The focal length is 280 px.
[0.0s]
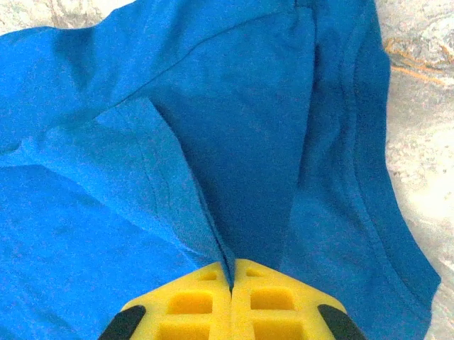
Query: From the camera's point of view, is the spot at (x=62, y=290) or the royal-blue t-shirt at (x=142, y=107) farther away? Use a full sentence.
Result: Between the royal-blue t-shirt at (x=142, y=107) and the spot at (x=62, y=290), the more distant from the lens is the spot at (x=62, y=290).
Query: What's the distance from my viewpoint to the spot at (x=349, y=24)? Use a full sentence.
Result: The distance from the camera to the spot at (x=349, y=24) is 14.6 cm.
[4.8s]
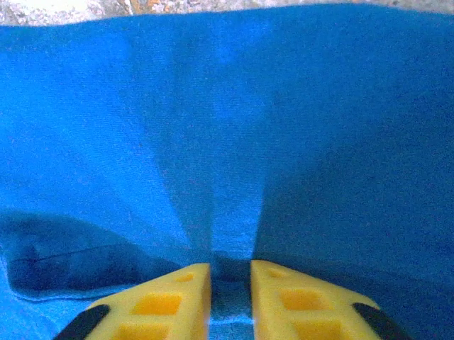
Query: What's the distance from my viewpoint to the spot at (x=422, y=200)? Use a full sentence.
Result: The distance from the camera to the spot at (x=422, y=200) is 7.3 cm.
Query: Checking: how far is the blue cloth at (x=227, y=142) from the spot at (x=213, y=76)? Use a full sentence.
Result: The direct distance between the blue cloth at (x=227, y=142) and the spot at (x=213, y=76) works out to 1.9 cm.
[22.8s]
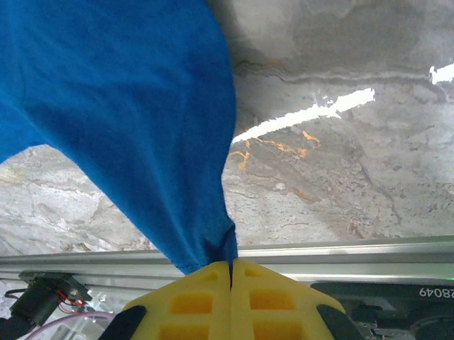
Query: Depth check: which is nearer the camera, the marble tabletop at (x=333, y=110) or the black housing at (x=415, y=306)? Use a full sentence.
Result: Between the black housing at (x=415, y=306) and the marble tabletop at (x=333, y=110), the nearer to the camera turns out to be the marble tabletop.
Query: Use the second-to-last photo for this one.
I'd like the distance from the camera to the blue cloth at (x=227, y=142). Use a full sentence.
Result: The range from the camera to the blue cloth at (x=227, y=142) is 8.0 cm.
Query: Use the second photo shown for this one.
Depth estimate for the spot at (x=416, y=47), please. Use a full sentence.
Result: In camera coordinates, the spot at (x=416, y=47) has a depth of 6.5 cm.
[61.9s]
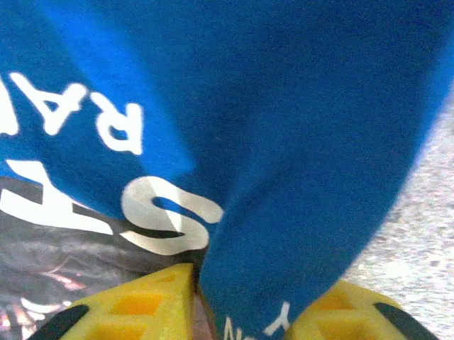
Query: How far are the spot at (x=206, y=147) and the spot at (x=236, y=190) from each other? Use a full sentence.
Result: The spot at (x=206, y=147) and the spot at (x=236, y=190) are 1.5 cm apart.
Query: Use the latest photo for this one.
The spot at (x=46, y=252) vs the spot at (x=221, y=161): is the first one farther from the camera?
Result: Yes
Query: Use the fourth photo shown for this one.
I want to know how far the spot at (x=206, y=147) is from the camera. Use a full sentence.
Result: From where the picture was taken, the spot at (x=206, y=147) is about 7.8 cm away.
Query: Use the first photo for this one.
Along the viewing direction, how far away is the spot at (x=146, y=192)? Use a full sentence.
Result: The distance between the lens and the spot at (x=146, y=192) is 14.8 cm.
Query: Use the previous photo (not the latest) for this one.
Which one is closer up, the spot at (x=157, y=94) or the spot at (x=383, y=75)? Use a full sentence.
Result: Weighing the spot at (x=157, y=94) against the spot at (x=383, y=75) for camera distance, the nearer is the spot at (x=383, y=75).
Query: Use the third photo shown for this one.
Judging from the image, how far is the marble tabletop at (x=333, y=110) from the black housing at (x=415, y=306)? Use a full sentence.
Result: The direct distance between the marble tabletop at (x=333, y=110) and the black housing at (x=415, y=306) works out to 15.3 cm.
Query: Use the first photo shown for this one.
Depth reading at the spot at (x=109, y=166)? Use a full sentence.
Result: The camera sees the spot at (x=109, y=166) at a depth of 15.9 cm.
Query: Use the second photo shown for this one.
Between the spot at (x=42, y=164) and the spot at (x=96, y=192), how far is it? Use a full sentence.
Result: As the crow flies, the spot at (x=96, y=192) to the spot at (x=42, y=164) is 2.6 cm.
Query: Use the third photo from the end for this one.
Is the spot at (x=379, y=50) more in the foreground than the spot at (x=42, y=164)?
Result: Yes
